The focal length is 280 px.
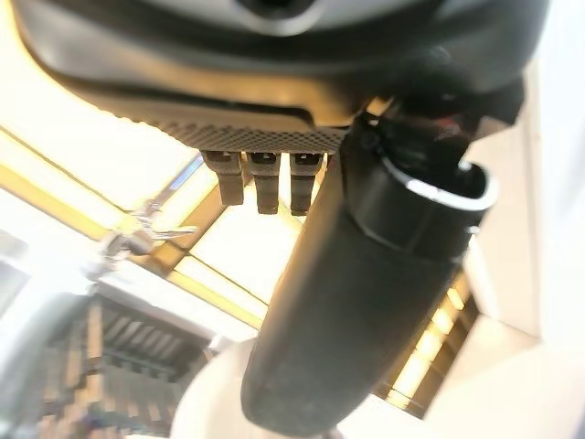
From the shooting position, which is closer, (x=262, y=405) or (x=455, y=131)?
(x=455, y=131)

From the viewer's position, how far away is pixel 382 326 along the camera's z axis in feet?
0.226

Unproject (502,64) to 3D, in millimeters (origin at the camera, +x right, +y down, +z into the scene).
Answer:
(34, -28, 47)

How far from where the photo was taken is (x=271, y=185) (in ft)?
0.507

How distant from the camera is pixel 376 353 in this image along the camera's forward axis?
0.073 m

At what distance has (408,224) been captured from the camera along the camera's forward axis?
5.7 centimetres

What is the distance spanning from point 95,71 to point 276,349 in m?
0.078

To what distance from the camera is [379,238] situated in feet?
0.196

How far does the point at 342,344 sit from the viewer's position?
7.4 centimetres

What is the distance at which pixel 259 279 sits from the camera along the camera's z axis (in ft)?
2.566

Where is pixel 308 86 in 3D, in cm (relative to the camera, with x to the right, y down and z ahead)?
(0.1, -2.7, 5.2)

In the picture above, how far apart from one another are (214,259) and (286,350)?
653 millimetres

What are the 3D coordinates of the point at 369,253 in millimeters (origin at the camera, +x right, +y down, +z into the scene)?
(14, 5, 62)

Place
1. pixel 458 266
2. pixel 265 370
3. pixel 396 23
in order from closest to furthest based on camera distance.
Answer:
pixel 396 23, pixel 458 266, pixel 265 370

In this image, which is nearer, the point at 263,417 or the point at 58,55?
the point at 58,55

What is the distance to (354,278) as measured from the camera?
0.065 metres

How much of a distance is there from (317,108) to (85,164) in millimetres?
623

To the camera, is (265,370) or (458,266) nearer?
(458,266)

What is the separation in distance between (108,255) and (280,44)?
1.572ft

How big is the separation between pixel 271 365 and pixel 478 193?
7.4 centimetres

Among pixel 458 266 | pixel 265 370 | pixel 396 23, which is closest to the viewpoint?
pixel 396 23

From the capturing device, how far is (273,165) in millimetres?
137
